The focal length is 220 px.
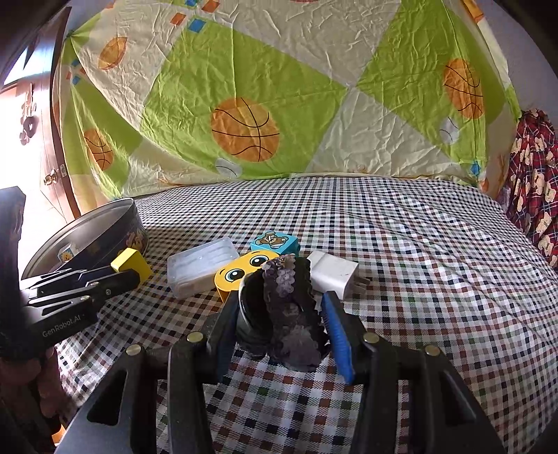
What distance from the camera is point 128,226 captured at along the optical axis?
9.42 inches

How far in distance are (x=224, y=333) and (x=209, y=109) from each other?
484 mm

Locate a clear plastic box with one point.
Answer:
(201, 264)

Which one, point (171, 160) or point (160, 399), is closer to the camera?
point (160, 399)

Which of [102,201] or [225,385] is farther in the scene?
[102,201]

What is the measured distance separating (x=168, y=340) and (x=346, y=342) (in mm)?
153

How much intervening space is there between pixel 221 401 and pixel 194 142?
518 millimetres

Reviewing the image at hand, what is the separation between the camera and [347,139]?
41.2cm

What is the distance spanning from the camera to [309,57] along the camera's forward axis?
31.7 cm

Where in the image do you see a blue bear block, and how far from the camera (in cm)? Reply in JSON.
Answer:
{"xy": [275, 243], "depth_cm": 21.1}

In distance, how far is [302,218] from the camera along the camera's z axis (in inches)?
12.50

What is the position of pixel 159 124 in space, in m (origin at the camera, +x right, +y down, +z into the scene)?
(-0.313, -0.297, 0.426)

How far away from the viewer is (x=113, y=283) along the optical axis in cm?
13.2

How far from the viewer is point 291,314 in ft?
0.326

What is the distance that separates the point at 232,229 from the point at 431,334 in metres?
0.280

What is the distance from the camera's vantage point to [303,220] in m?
0.312

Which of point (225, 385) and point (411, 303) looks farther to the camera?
point (411, 303)

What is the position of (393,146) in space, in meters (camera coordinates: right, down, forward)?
(0.249, -0.208, 0.398)

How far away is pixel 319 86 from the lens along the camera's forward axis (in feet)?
1.161

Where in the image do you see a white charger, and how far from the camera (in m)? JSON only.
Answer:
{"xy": [333, 273], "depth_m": 0.180}
